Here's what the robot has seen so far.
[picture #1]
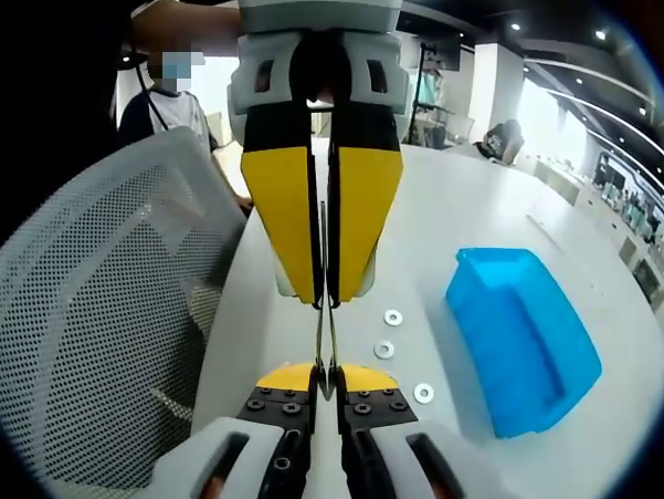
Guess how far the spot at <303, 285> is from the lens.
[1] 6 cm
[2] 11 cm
1
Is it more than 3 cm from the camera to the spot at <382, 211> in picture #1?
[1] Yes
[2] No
1
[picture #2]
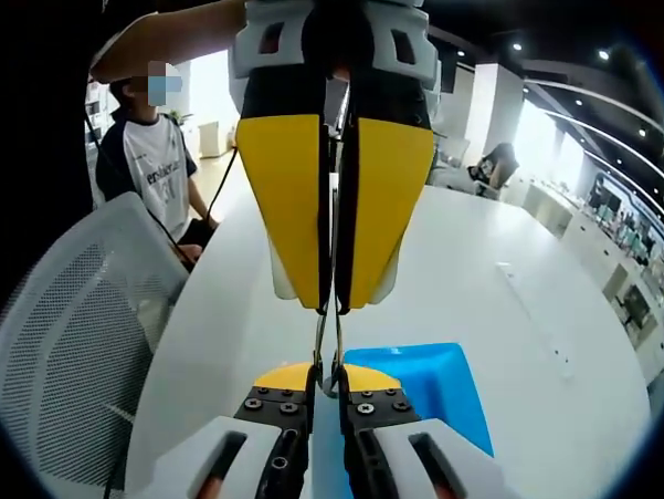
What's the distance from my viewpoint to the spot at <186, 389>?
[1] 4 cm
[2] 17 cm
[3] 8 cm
2
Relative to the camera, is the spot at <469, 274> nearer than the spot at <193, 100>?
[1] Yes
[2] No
1
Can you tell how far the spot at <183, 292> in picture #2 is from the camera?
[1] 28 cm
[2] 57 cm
1
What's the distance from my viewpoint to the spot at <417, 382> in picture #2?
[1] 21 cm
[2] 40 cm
1
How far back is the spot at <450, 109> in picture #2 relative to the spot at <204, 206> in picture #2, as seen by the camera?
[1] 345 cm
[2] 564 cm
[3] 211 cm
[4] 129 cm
3
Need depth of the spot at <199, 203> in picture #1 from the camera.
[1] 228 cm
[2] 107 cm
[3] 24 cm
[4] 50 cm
3
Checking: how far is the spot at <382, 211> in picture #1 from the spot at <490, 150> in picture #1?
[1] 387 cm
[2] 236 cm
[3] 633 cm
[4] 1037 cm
2
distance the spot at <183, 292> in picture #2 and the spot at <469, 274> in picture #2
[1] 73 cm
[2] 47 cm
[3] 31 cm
2
